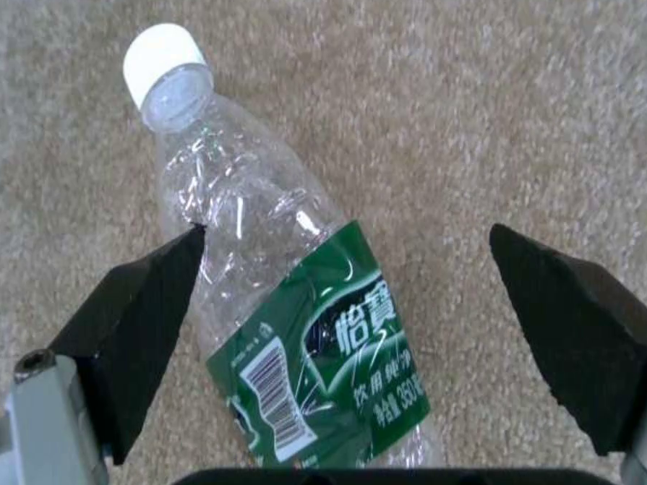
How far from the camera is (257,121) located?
171 millimetres

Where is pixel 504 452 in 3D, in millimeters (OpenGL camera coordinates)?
(85, -74, -164)

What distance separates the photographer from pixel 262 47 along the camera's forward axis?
0.570 ft

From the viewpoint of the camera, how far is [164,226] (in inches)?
6.49

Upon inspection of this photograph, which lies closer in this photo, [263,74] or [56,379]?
[56,379]

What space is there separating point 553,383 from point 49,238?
0.207 meters

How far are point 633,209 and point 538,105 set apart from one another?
61 mm

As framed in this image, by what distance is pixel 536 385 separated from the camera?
0.166 metres

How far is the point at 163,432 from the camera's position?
16.1 cm

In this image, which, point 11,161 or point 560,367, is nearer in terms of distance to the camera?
point 560,367

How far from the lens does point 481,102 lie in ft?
0.573

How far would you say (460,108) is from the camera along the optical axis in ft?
0.572

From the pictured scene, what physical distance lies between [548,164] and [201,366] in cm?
18.3

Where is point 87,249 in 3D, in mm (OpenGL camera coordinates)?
(-112, -2, -165)

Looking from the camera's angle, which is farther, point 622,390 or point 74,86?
point 74,86

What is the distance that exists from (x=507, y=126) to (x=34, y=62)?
23.4 cm

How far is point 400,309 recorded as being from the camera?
0.552 feet

